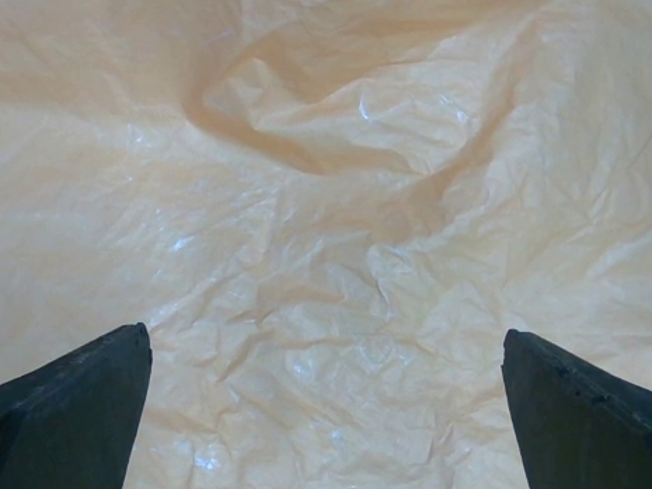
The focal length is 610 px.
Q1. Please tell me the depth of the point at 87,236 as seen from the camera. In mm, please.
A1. Maybe 365 millimeters.

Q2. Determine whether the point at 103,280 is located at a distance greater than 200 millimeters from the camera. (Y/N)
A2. Y.

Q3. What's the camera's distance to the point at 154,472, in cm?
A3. It's about 33.4 centimeters away.

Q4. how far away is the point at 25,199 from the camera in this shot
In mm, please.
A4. The point at 25,199 sits about 362 millimeters away.

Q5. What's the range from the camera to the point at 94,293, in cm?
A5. Maybe 35.7 centimeters.

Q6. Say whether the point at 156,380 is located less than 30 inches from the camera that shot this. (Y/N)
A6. Y.

